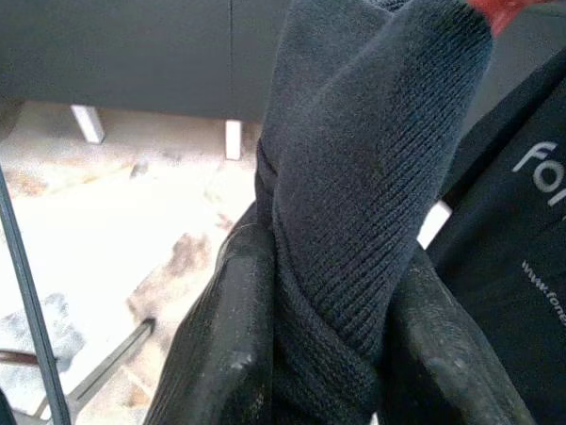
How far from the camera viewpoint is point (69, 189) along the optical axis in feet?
3.199

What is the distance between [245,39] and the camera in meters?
0.718

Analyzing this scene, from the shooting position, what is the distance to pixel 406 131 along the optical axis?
0.197 feet

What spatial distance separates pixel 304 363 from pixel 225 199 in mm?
951

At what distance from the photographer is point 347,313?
0.202ft

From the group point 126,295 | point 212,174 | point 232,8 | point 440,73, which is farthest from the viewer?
point 212,174

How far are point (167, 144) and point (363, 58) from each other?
108.1 cm

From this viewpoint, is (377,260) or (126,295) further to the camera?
(126,295)

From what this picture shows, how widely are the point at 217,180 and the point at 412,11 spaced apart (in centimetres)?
99.0

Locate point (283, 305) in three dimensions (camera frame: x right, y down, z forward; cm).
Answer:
(0.0, 1.6, 6.7)

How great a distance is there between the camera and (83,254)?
0.879m

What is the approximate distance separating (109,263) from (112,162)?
11.91 inches

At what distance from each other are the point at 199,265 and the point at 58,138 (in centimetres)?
56.4

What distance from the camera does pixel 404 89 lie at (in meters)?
0.060

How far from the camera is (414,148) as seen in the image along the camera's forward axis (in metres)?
0.060

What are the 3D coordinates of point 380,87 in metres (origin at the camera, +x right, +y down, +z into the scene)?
(0.016, -0.021, 0.063)

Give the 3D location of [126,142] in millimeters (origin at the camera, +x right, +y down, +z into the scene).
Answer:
(-436, -195, 1074)

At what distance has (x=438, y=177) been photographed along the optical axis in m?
0.062

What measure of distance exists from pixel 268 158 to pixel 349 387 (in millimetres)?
67

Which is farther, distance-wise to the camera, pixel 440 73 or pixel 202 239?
pixel 202 239

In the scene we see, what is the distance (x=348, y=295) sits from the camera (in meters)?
0.062

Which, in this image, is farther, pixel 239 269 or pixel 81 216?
pixel 81 216

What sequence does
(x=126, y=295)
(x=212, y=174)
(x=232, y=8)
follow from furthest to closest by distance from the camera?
1. (x=212, y=174)
2. (x=126, y=295)
3. (x=232, y=8)
